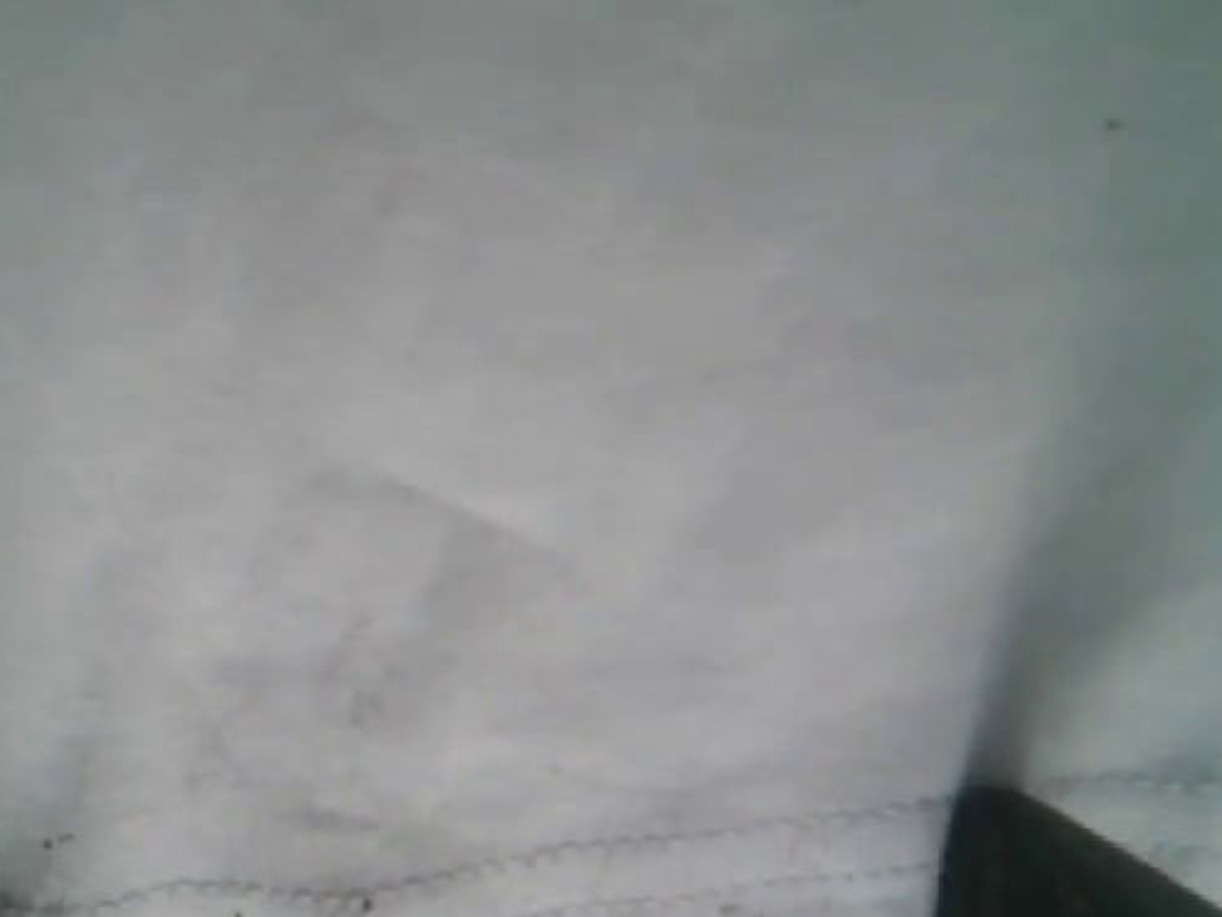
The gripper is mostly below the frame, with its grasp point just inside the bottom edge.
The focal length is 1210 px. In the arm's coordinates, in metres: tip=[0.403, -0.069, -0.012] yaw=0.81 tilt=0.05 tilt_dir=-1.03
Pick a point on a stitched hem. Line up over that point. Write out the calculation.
Stitched hem: at (459, 915)
Going straight down, the gripper lands at: (469, 882)
Gap right in the image: about -0.001 m
Gap up in the image: about -0.005 m
Image right, in the arm's axes = (cos(yaw), sin(yaw)) = (cos(0.81), sin(0.81)) = (0.689, 0.724)
Image up, in the arm's axes = (-sin(yaw), cos(yaw)) = (-0.724, 0.689)
Move = gap right * image right + gap up * image up = -0.001 * (0.689, 0.724) + (-0.005) * (-0.724, 0.689) = (0.003, -0.004) m
New position = tip + move = (0.403, -0.069) + (0.003, -0.004) = (0.406, -0.073) m
Length of the move = sqrt(0.003^2 + (-0.004)^2) = 0.005 m
Lined up already (within 0.02 m)? 0.005 < 0.02, so yes
